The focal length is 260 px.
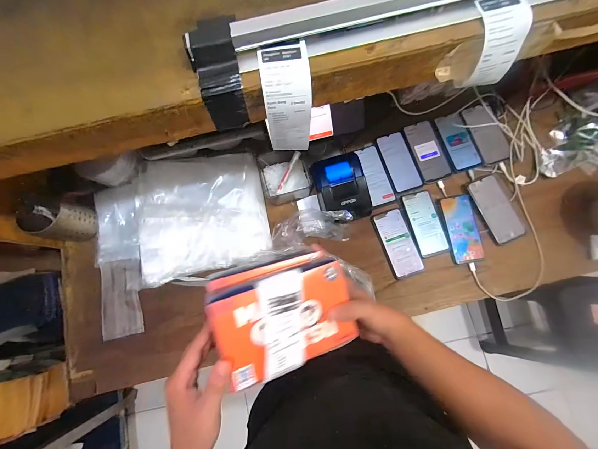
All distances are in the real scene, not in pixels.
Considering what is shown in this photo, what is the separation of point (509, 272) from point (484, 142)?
1.079ft

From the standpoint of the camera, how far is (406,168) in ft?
2.239

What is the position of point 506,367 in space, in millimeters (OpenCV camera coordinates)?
(958, 661, 1209)

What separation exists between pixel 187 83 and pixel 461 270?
67.2 centimetres

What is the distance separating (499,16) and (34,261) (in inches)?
74.75

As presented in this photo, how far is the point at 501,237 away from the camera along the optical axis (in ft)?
2.069

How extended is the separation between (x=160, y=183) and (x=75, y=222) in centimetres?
20.0

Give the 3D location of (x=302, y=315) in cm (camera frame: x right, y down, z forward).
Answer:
(0.5, 11.6, 33.3)

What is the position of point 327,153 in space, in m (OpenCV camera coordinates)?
(0.077, -0.190, 0.697)

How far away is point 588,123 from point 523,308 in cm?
111.1

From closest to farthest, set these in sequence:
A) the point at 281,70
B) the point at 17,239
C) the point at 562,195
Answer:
the point at 281,70 → the point at 17,239 → the point at 562,195

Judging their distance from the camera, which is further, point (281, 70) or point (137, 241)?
point (137, 241)

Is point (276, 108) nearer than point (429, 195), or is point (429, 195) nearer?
point (276, 108)

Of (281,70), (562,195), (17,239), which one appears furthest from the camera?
(562,195)

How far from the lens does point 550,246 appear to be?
0.666 metres

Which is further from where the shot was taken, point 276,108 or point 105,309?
point 105,309

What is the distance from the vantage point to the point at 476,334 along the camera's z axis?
1307 millimetres

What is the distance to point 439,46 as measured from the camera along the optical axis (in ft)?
0.984

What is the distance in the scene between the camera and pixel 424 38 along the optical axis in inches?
11.78

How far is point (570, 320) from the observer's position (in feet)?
3.112

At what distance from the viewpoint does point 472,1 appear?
0.998 feet

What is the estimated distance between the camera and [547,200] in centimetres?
67.7

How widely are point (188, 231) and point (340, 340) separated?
45.3 cm
